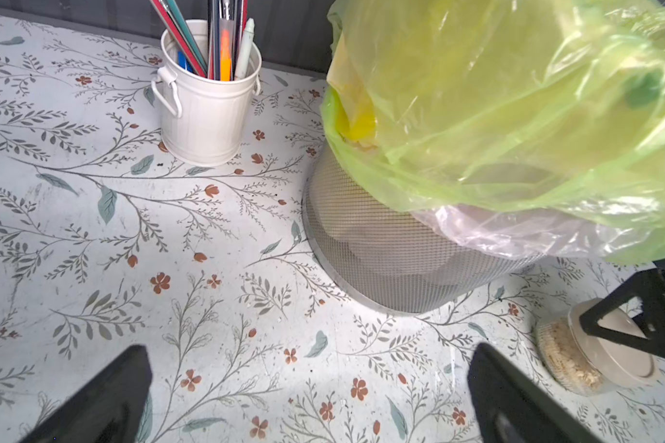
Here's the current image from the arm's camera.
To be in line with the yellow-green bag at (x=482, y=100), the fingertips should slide 7.8 cm to the right.
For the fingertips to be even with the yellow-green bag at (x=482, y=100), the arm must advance 8.1 cm.
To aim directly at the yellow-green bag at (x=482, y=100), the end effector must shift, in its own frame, up.
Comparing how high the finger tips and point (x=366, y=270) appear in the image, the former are lower.
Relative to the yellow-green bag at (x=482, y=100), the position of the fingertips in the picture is lower.
